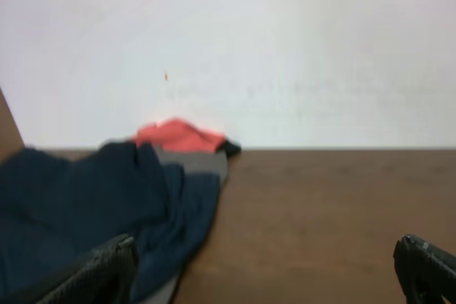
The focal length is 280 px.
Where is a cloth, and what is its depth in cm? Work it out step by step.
Location: (173, 134)
Opposite edges: (140, 128), (222, 144)
Size in pixels = √((222 − 140)² + (144 − 128)²) = 84 px
Real size ≈ 17.4 cm
Depth = focal length × real size ÷ size in pixels = 280 × 17.4 ÷ 84 = 58.0 cm
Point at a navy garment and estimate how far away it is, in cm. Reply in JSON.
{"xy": [72, 203], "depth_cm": 37.2}
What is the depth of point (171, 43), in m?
0.541
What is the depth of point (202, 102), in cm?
59.4
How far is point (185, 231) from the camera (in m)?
0.354
